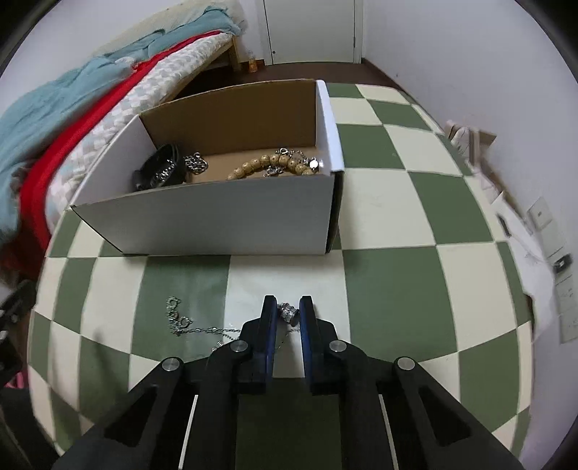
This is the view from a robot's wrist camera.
Prompt: What's the distance between the white cardboard box at (224, 213) and the black strap at (158, 169) in meters?
Response: roughly 0.142 m

Prompt: From this vantage point, how far off is the white cardboard box at (224, 213) in meters?
Response: roughly 0.106 m

Prompt: Which is further off, the black strap at (158, 169) or the green-and-cream checked table at (390, 202)?
Response: the black strap

Prompt: The spot at (262, 265) nearer to the lens than the spot at (386, 144)?
Response: yep

Prompt: Depth to the spot at (139, 184), please. [meters]
Response: roughly 0.146 m

Prompt: How far away does the spot at (465, 161) sit from the point where this was shot in meters?
Response: roughly 0.182 m

